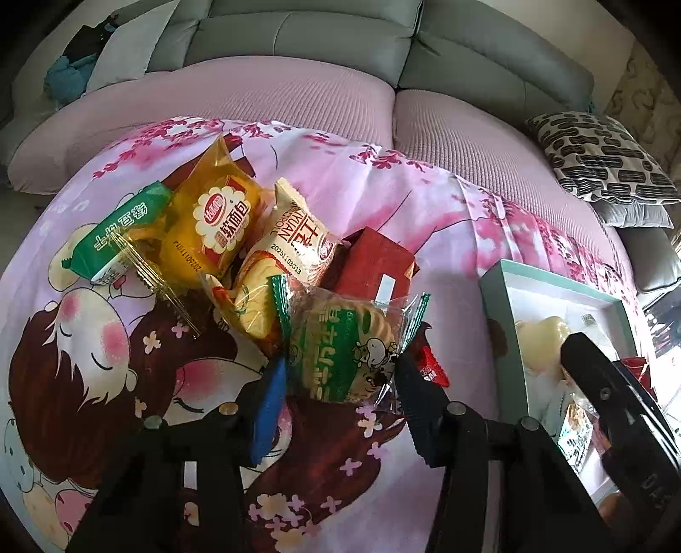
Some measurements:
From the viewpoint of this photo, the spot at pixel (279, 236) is 128 mm away.
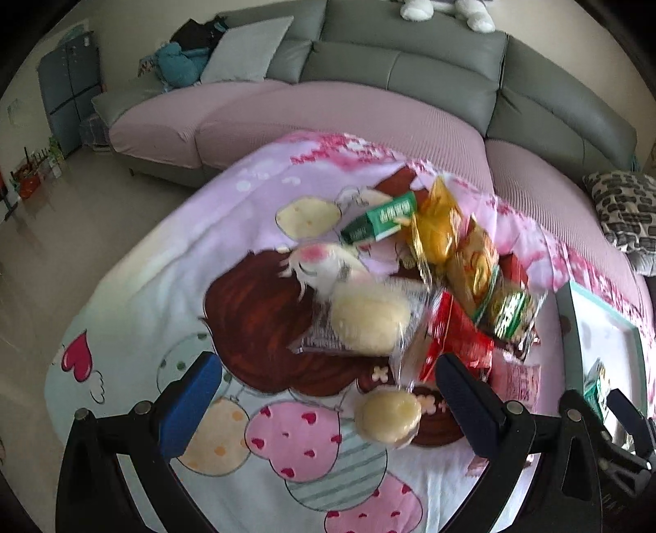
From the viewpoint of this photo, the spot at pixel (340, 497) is 121 mm away.
